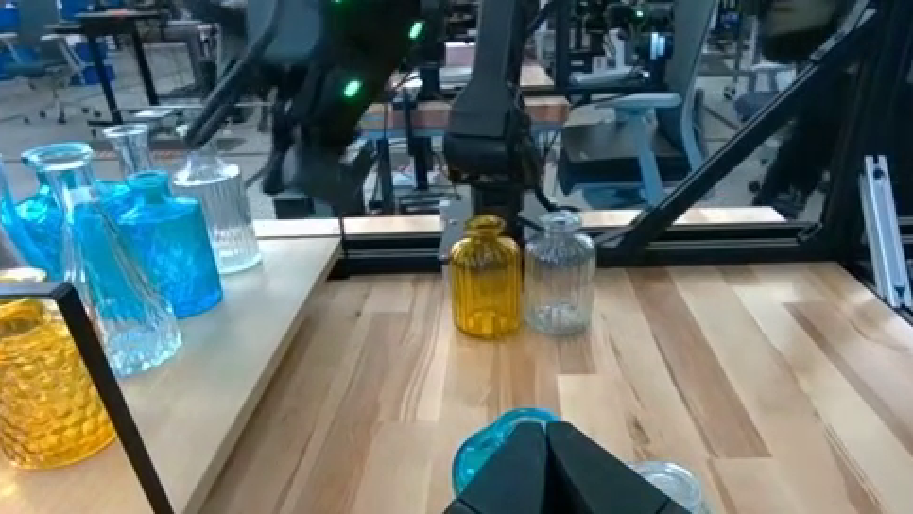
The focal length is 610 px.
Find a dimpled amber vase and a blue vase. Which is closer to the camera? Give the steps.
Dimpled amber vase: at (8, 356), depth: about 31.8 cm
Blue vase: at (163, 229), depth: about 46.5 cm
Depths: 31.8 < 46.5
Answer: dimpled amber vase
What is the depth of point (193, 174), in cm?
53.3
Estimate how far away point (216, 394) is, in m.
0.402
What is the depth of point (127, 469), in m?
0.340
